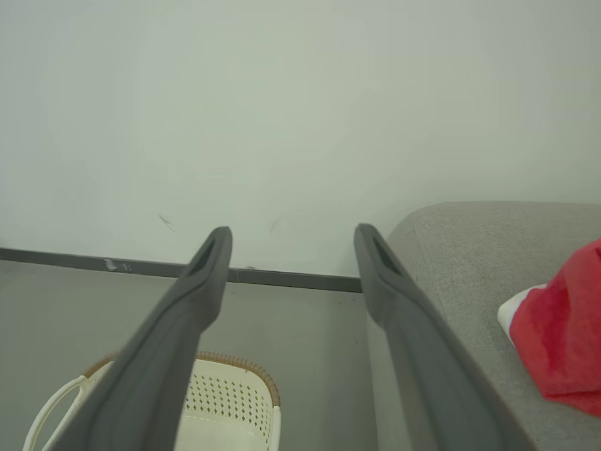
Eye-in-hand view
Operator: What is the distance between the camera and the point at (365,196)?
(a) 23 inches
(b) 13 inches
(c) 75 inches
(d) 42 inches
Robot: a
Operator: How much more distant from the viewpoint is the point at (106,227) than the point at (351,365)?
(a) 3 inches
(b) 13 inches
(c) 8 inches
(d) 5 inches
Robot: d
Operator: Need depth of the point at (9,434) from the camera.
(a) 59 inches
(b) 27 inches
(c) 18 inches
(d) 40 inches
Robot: c
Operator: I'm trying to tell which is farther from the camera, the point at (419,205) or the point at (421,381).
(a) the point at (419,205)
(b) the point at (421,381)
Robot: a
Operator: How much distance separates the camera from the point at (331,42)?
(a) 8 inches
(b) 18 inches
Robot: b
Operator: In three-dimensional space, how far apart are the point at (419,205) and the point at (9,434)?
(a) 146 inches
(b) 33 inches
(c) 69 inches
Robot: b
